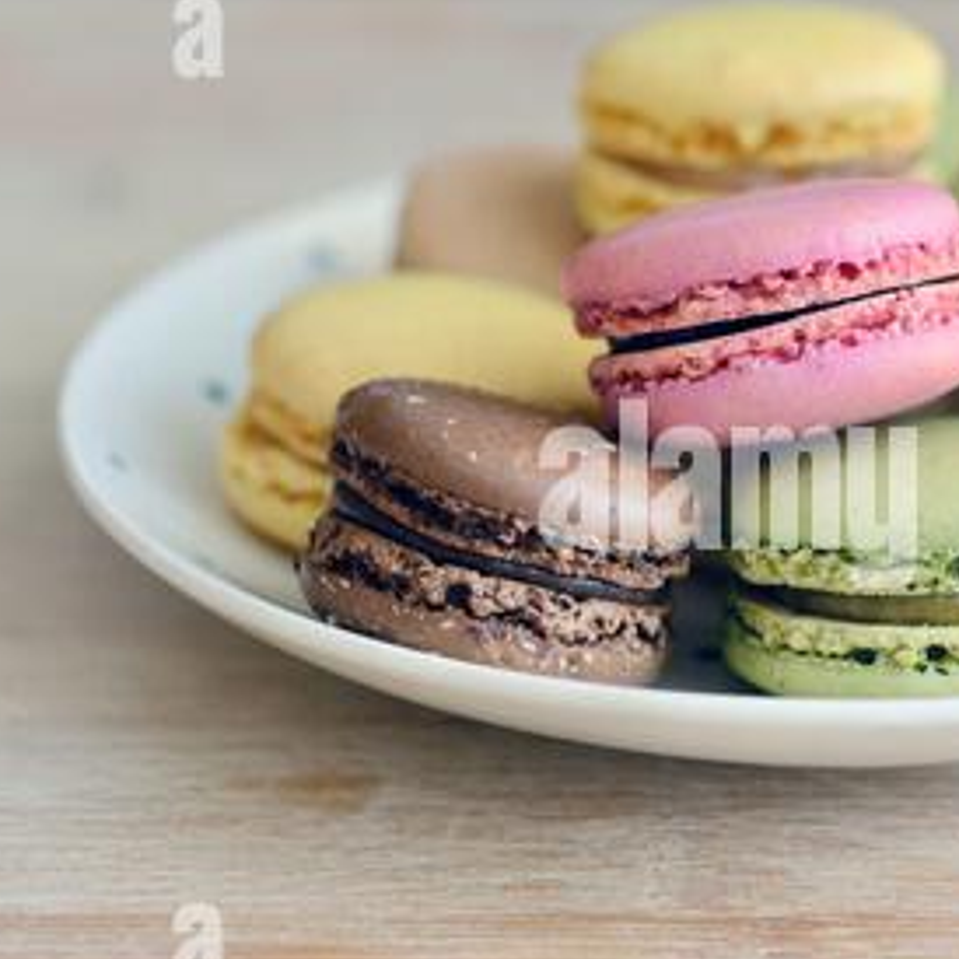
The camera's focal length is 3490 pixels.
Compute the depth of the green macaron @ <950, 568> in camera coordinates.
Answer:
Roughly 37.6cm.
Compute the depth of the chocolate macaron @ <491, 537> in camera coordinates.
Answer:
Roughly 37.5cm.
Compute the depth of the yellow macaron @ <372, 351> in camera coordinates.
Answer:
Roughly 41.7cm.
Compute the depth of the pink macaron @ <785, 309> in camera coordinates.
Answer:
Roughly 37.9cm.
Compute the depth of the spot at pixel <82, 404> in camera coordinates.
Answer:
Roughly 44.3cm.
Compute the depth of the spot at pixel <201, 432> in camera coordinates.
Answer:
Roughly 45.6cm.
